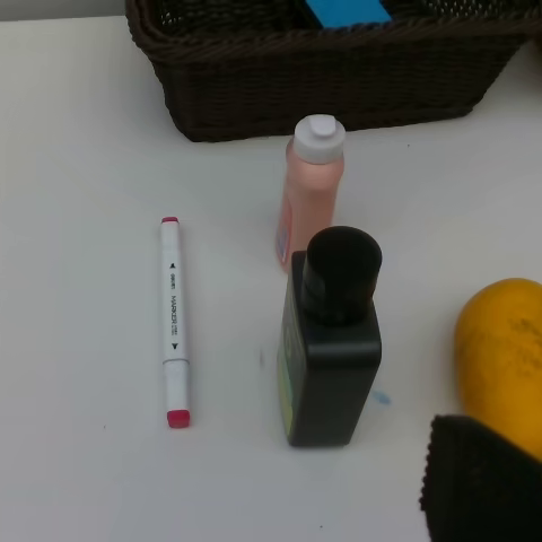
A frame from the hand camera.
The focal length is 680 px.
how much distance between gripper fingers and the marker seen at (172, 322)
Tell me briefly. The gap is 11.4 inches.
